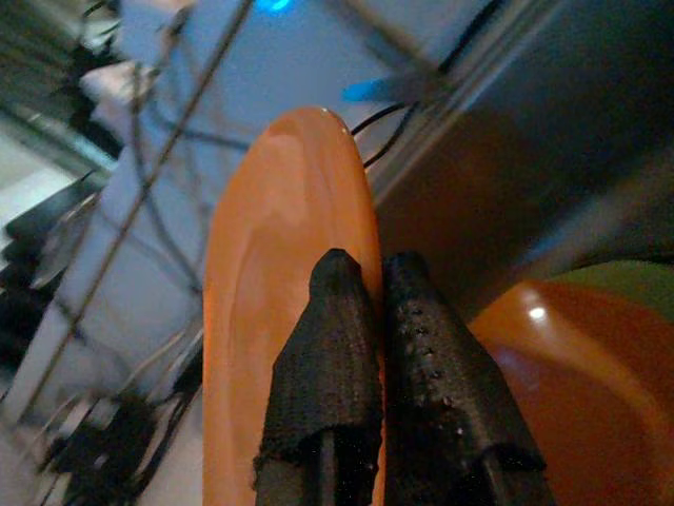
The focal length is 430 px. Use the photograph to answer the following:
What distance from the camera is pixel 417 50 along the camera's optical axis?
40.4 cm

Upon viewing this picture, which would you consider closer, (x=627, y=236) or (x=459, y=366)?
(x=459, y=366)

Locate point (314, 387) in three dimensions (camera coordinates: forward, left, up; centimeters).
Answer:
(6.0, 0.3, -2.0)

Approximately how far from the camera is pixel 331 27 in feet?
1.30

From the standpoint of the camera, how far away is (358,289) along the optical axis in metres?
0.08

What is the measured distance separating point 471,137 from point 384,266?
1.015ft

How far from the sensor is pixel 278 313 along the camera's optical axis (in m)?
0.19

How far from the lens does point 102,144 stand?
532 mm

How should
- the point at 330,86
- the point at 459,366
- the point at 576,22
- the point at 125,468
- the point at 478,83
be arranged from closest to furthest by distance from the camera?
the point at 459,366, the point at 576,22, the point at 478,83, the point at 330,86, the point at 125,468

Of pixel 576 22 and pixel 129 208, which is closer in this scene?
pixel 576 22

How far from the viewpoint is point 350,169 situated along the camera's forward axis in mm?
107

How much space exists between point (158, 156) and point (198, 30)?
144mm

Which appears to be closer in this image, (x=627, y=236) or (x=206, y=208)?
(x=627, y=236)

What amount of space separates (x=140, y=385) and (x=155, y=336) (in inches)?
4.84

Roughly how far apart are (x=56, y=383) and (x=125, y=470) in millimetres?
220

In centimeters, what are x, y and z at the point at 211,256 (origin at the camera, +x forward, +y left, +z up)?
(26.1, 7.6, -0.5)

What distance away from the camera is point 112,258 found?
560mm

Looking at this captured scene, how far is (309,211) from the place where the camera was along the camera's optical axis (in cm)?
16.4

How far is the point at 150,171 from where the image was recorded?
475 millimetres

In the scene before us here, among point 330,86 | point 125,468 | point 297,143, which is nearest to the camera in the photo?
point 297,143

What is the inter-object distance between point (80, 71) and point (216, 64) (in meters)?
0.18

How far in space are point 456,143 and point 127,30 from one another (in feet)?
1.03

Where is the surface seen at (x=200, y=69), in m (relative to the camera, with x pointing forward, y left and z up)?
(0.415, 0.133, 0.177)
